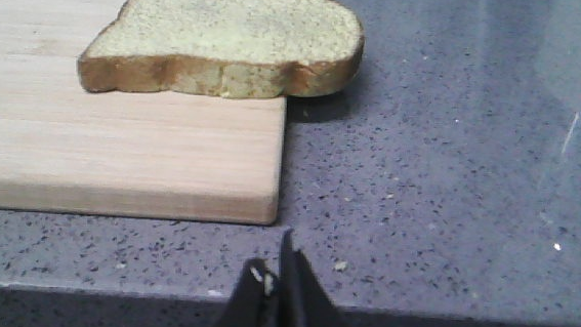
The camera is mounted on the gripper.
how do i move the hand so it points straight at the bread at (227, 43), left/right and up/down
[centimetres] No need to be exact.

The sideways and vertical offset from the gripper's axis to the bread at (227, 43) is 3 centimeters to the left and 3 centimeters up.

How far away along the pointing direction is the bread at (227, 43) from the gripper fingertips (centimetres)? No need to be exact.

The remaining forward travel before the fingers are even with the bread at (227, 43) is 18 centimeters.

